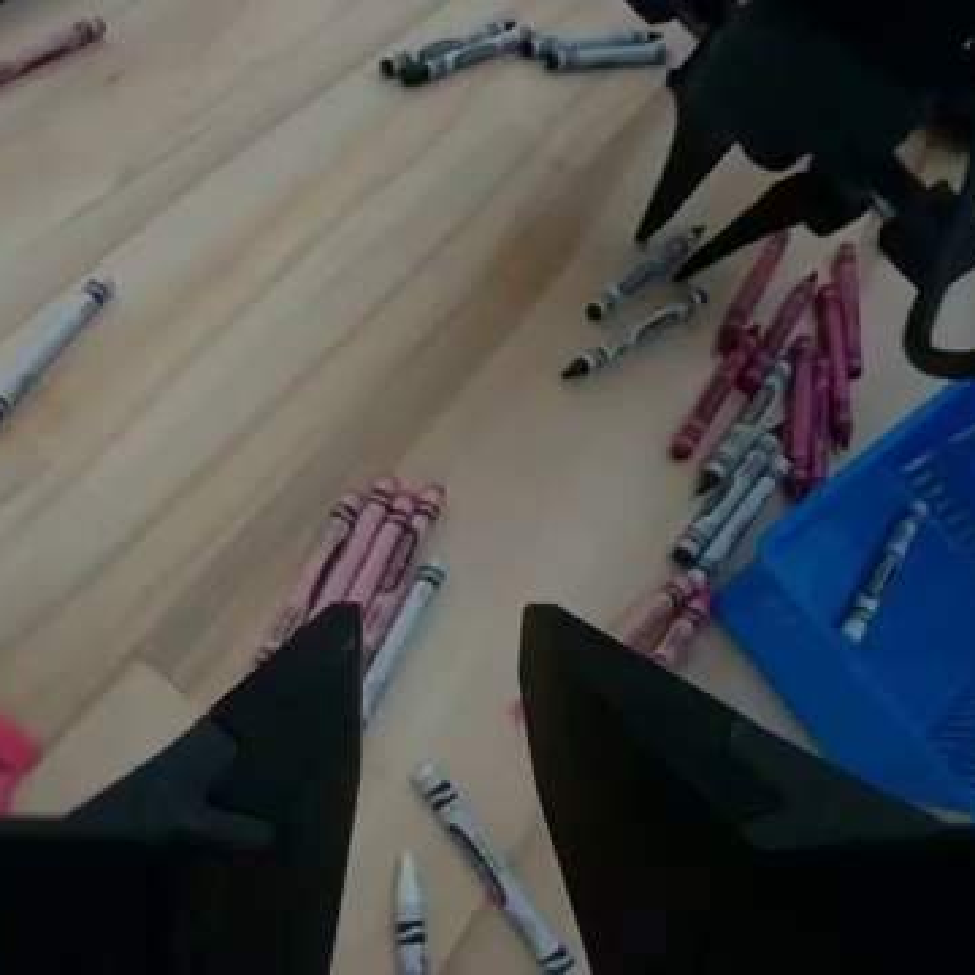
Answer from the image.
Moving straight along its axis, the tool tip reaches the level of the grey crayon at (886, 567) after 23.0 cm.
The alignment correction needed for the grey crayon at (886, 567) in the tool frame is 20.2 cm right and 9.4 cm down.
